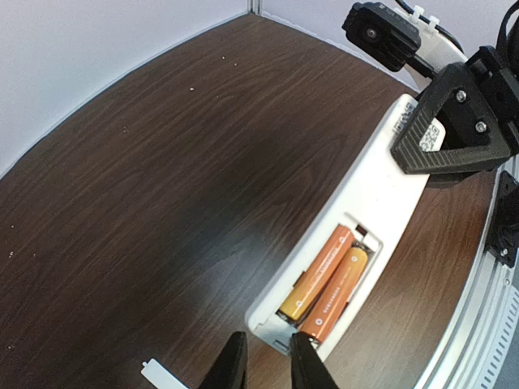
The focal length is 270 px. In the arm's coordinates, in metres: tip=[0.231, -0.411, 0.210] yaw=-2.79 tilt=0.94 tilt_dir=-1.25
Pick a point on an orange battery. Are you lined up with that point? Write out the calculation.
Orange battery: pixel (312, 281)
Spot straight below the gripper: (269, 344)
Error right in the picture ~ 0.016 m
Error up in the picture ~ 0.023 m
Picture right, in the arm's axes = (cos(yaw), sin(yaw)) = (cos(-2.79), sin(-2.79)) = (-0.939, -0.344)
Picture up, in the arm's axes = (-sin(yaw), cos(yaw)) = (0.344, -0.939)
Move = error right * picture right + error up * picture up = 0.016 * (-0.939, -0.344) + 0.023 * (0.344, -0.939) = (-0.007, -0.027) m
Goal = tip + move = (0.231, -0.411) + (-0.007, -0.027) = (0.224, -0.438) m
Distance to move = sqrt((-0.007)**2 + (-0.027)**2) = 0.028 m
Lined up (within 0.02 m)? 0.028 >= 0.02, so no
